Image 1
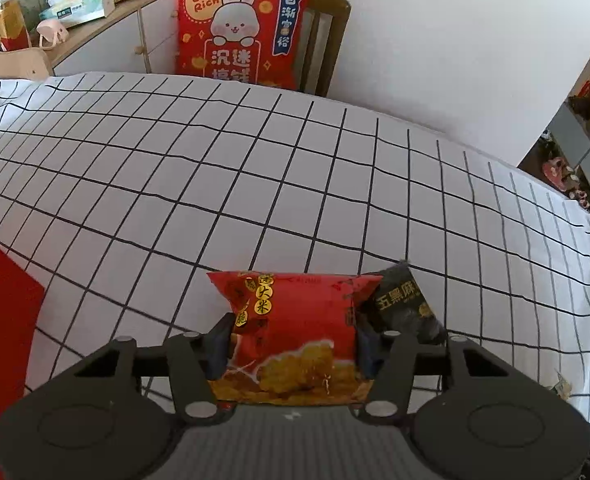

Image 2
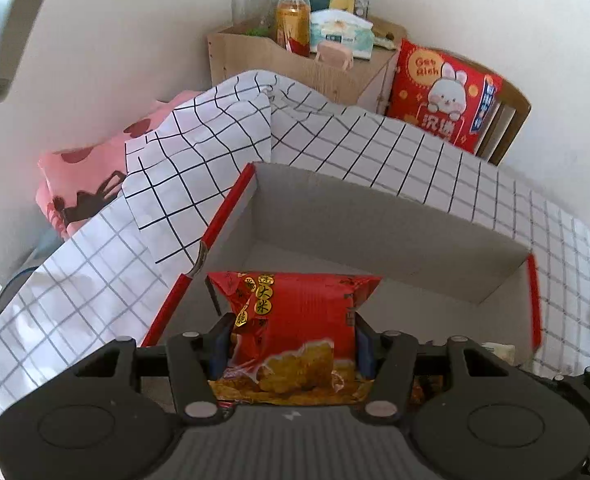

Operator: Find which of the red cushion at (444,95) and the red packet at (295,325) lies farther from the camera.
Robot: the red cushion
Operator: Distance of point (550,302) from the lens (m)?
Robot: 0.308 m
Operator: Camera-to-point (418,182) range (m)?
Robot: 0.417 m
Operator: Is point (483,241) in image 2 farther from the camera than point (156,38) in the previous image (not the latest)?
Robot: no
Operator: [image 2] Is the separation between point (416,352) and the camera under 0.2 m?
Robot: yes
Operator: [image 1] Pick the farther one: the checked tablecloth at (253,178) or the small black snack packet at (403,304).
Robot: the checked tablecloth
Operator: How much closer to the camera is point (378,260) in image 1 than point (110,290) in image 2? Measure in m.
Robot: 0.054 m
